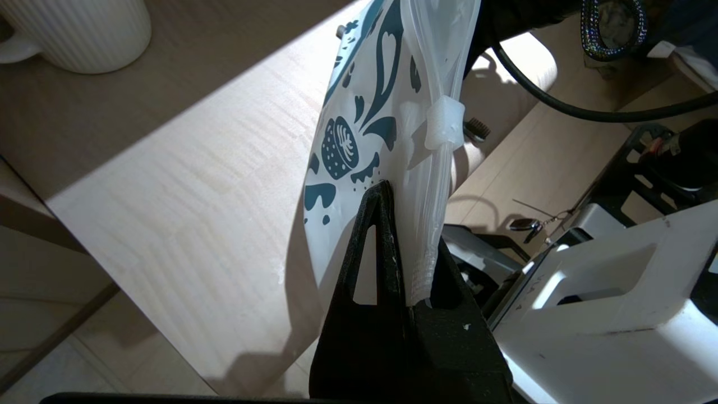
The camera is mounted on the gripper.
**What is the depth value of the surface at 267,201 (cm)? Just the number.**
29

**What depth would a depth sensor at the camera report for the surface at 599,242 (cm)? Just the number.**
41

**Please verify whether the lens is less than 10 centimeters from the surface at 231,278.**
no

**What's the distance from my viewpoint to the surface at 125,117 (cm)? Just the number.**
29

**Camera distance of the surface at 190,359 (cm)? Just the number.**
26

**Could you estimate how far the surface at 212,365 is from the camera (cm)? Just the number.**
26

